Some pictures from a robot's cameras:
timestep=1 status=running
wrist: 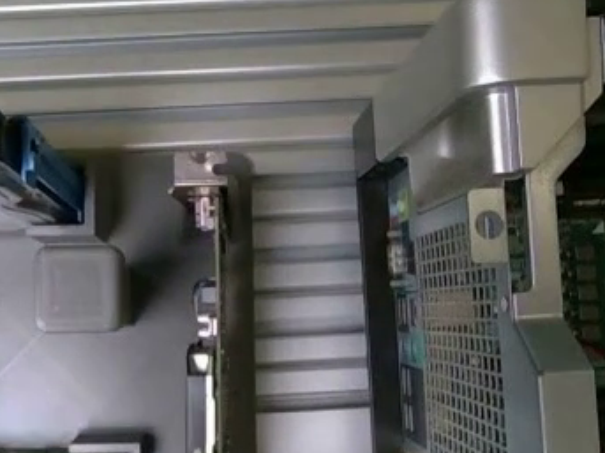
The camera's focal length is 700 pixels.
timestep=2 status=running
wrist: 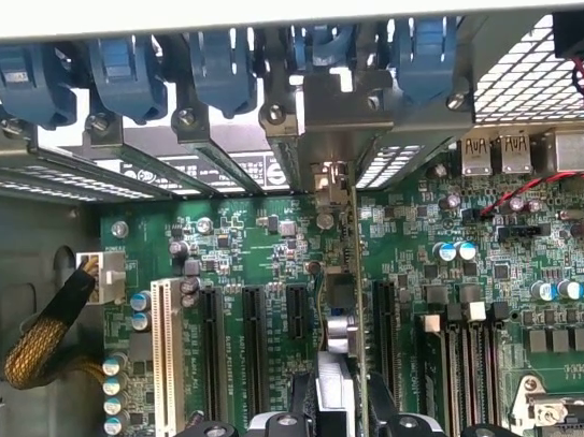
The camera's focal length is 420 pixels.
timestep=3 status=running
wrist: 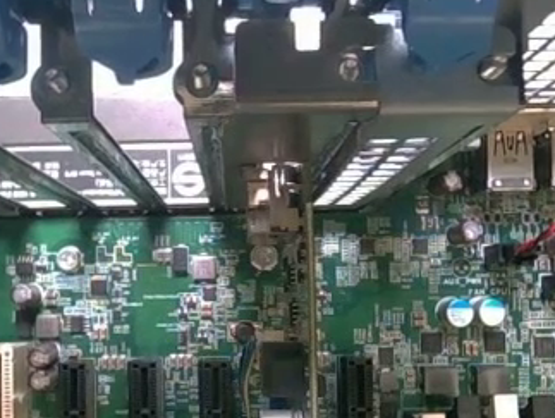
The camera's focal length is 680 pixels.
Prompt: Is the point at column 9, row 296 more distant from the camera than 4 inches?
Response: Yes

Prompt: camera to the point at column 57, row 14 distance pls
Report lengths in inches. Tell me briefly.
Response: Depth: 3.6 inches.

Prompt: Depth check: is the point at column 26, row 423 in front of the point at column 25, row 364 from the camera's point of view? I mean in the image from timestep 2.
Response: No

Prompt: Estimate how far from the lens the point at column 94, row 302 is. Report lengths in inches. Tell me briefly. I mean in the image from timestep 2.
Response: About 7.2 inches from the camera.

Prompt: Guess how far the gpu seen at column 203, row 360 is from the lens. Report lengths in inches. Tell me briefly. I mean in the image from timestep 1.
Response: Close to 11.4 inches.

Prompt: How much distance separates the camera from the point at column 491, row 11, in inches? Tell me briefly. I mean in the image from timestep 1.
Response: Looks like 8.9 inches.

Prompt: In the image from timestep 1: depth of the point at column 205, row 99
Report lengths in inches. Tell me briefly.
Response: Its depth is about 15.1 inches.

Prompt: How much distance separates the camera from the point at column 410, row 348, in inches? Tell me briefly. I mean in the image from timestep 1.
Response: Its depth is about 13.6 inches.

